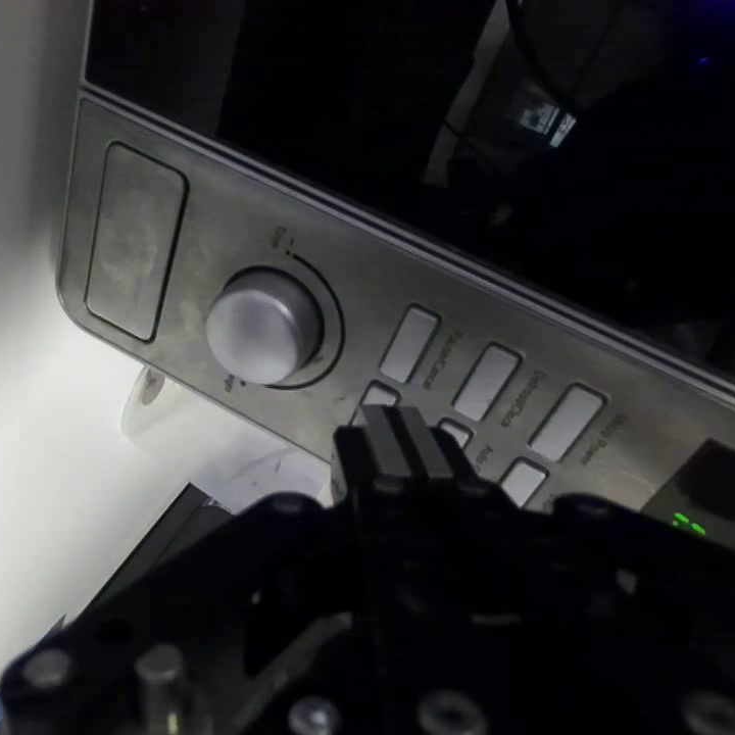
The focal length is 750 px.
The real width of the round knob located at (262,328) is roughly 3.0 centimeters.
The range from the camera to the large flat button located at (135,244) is 22.6 centimeters.
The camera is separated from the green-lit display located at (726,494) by 17.8 centimeters.
